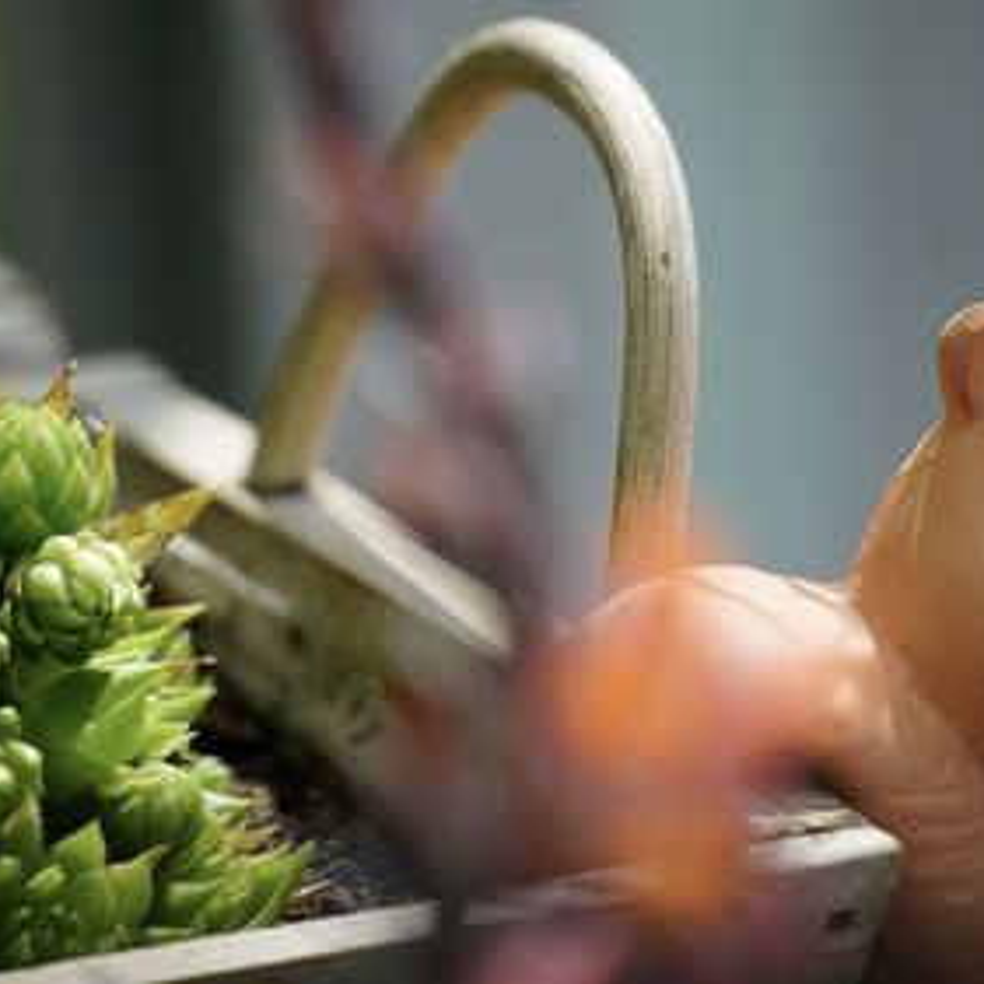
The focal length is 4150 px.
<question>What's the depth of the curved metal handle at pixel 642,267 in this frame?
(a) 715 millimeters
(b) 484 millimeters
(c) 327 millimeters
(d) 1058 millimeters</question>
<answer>b</answer>
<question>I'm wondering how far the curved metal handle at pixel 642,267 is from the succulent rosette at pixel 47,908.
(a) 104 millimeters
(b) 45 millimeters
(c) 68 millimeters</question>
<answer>a</answer>
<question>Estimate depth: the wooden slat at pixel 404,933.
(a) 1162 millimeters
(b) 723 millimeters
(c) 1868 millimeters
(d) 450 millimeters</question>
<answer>d</answer>
